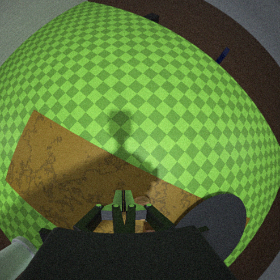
<question>If I'm looking through this camera, how far away is the plate at [219, 221]? Answer in centimetres. Leave out the unit.</question>
<answer>23.5</answer>
<question>how far is the plate at [219, 221] from the point at [27, 33] in real life
Answer in centimetres. Leave out the unit.</question>
<answer>85.0</answer>
<question>Which is farther out, the point at [258, 197] or the point at [213, 49]?</question>
<answer>point at [213, 49]</answer>
<question>Which of these is closer to the viewer: the point at [27, 33] or the point at [193, 31]?</question>
<answer>point at [27, 33]</answer>
<question>Tell me the distance from the viewpoint to the point at [180, 62]. Answer in centimetres. Leave out the unit.</question>
<answer>29.1</answer>
<question>What is the distance between the camera and the point at [235, 119]? Answer in centimetres. Leave out the unit.</question>
<answer>28.2</answer>
<question>What depth does the camera see the point at [128, 96] at? Answer in centimetres. Leave out the unit.</question>
<answer>26.3</answer>
